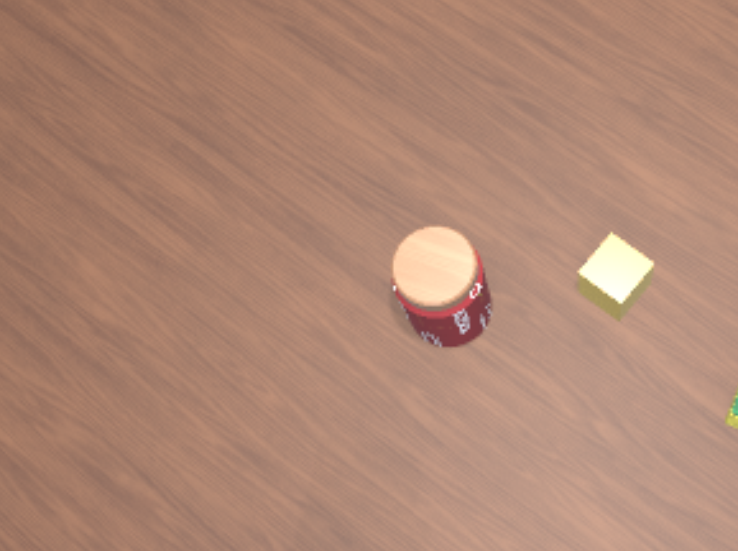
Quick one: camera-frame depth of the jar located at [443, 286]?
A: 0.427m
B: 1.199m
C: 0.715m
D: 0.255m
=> C: 0.715m
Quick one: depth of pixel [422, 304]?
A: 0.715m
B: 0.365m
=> A: 0.715m
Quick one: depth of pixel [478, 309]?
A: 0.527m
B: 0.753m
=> B: 0.753m
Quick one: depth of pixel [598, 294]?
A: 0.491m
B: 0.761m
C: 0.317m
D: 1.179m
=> B: 0.761m
